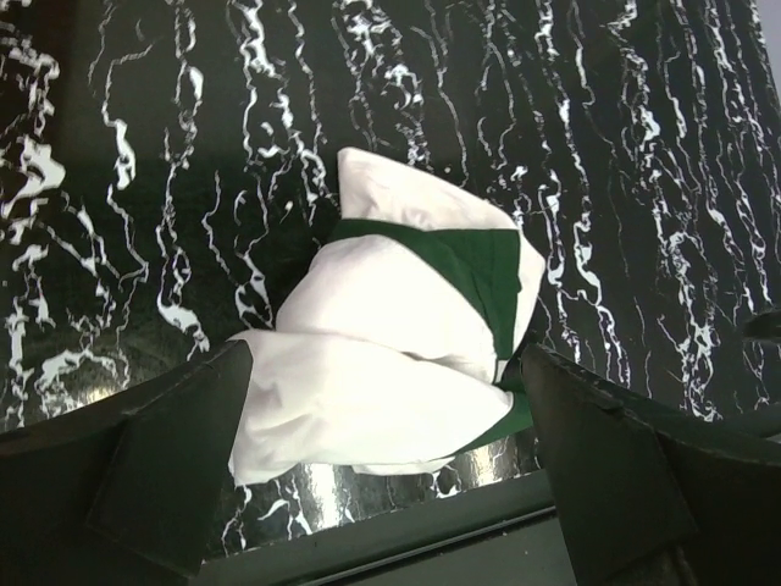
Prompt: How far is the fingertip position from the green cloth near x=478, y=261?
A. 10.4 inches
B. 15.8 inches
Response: A. 10.4 inches

